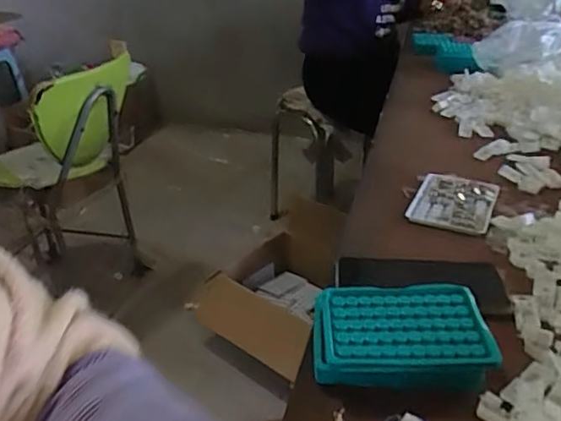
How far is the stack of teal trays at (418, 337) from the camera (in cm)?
47.2
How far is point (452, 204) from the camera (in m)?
0.711
